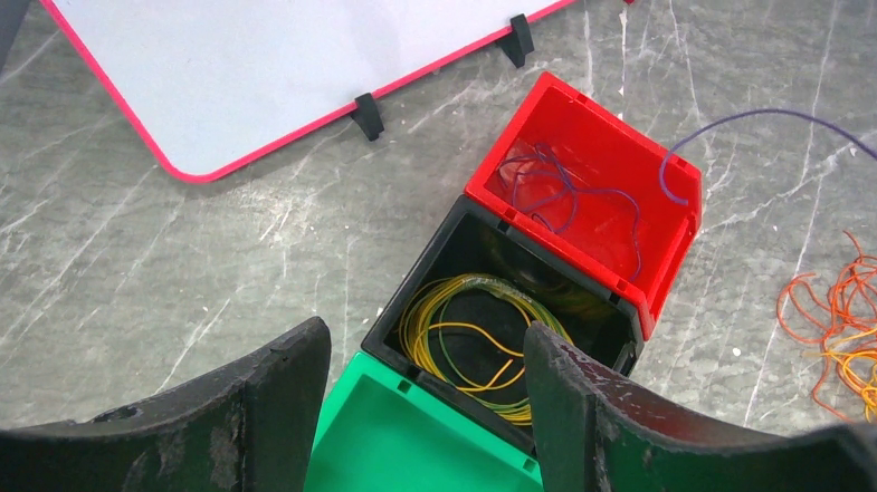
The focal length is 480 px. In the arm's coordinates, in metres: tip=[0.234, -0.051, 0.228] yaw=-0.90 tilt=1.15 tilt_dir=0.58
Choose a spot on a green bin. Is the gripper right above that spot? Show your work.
Green bin: at (421, 469)
Going straight down, the gripper lands at: (389, 360)
Error right in the image ≈ 0.032 m
Error up in the image ≈ -0.071 m
Image right, in the arm's axes = (cos(yaw), sin(yaw)) = (cos(-0.90), sin(-0.90)) = (0.622, -0.783)
Image up, in the arm's axes = (-sin(yaw), cos(yaw)) = (0.783, 0.622)
Move = error right · image right + error up · image up = 0.032 · (0.622, -0.783) + (-0.071) · (0.783, 0.622) = (-0.036, -0.069) m
Target = tip + move = (0.234, -0.051) + (-0.036, -0.069) = (0.198, -0.120) m
Distance to move = √((-0.036)² + (-0.069)²) = 0.078 m
Lined up (within 0.02 m)? 0.078 ≥ 0.02, so no
